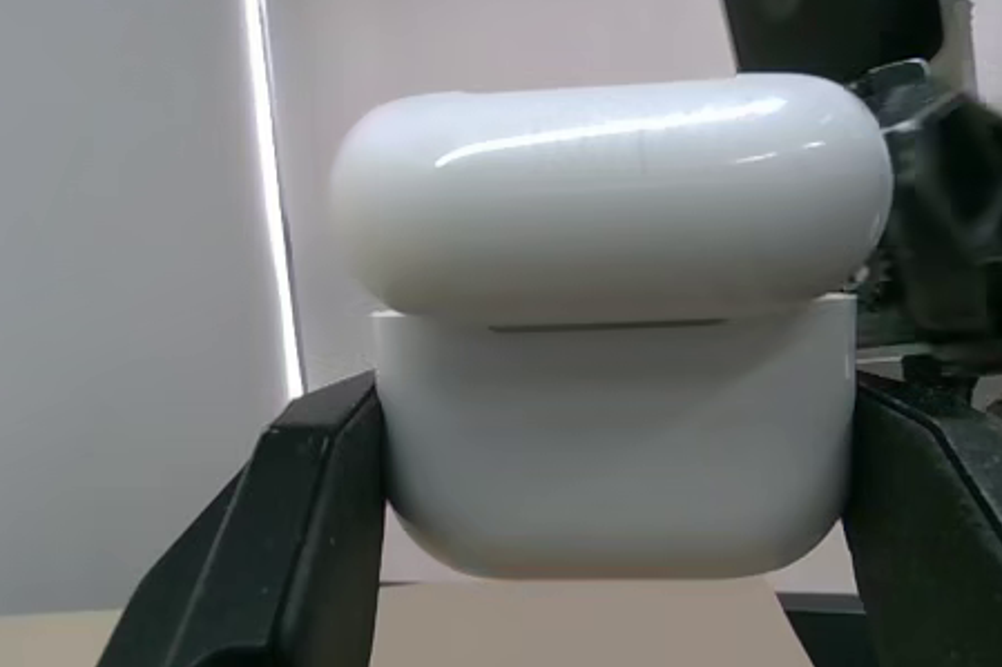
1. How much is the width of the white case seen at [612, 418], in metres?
0.047 m
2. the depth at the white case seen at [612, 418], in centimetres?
8.8 cm
